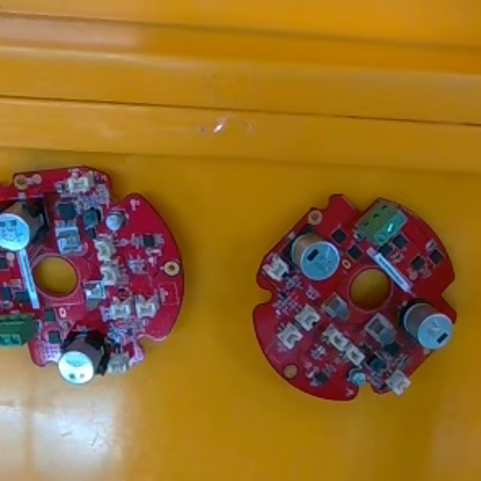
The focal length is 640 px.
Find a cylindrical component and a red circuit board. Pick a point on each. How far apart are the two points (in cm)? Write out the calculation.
Cylindrical component: pixel (426, 325), depth ≈ 26.9 cm
Red circuit board: pixel (312, 336), depth ≈ 27.6 cm
Difference across the image ≈ 4.7 cm
Depth difference = 27.6 - 26.9 = 0.7 cm
Distance = sqrt(difference across the image^2 + depth difference^2) = sqrt(4.7^2 + 0.7^2) = 4.8 cm
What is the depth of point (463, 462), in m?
0.321
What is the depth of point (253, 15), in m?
0.245
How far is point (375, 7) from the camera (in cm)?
24.7
